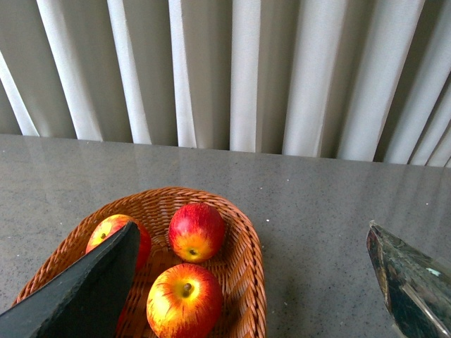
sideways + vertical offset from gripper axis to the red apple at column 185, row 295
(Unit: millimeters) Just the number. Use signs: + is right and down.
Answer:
(-45, 157)
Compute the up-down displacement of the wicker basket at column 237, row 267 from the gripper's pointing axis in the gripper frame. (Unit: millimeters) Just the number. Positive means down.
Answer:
197
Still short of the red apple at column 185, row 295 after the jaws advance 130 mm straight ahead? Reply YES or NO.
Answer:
NO
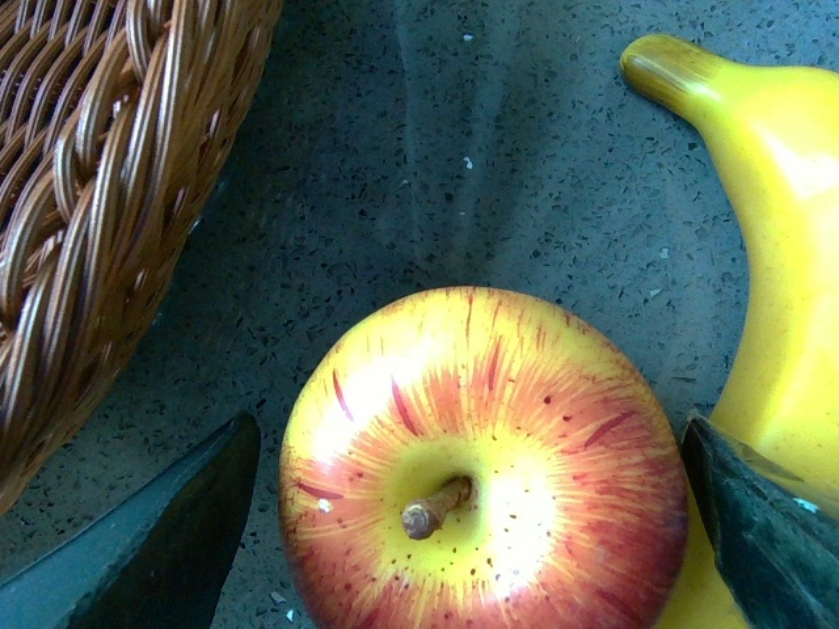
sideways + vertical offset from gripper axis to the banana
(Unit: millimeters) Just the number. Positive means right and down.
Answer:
(75, -49)
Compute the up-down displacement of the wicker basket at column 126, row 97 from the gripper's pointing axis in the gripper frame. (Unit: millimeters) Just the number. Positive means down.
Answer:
-59
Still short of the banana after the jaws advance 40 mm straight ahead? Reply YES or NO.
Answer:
YES
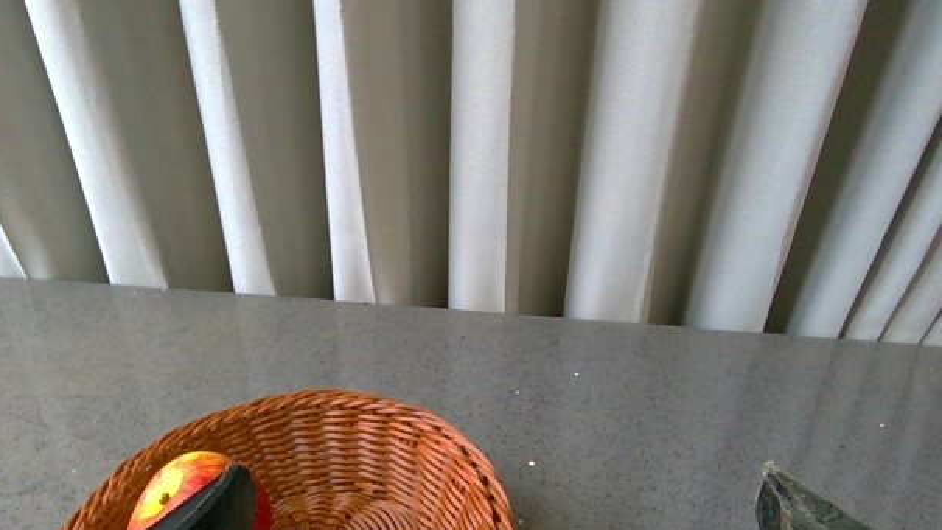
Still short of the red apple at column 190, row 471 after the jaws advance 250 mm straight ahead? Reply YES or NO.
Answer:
NO
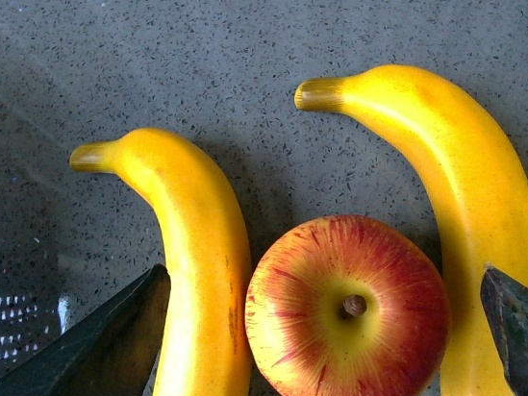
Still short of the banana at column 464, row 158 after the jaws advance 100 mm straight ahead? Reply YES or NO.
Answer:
NO
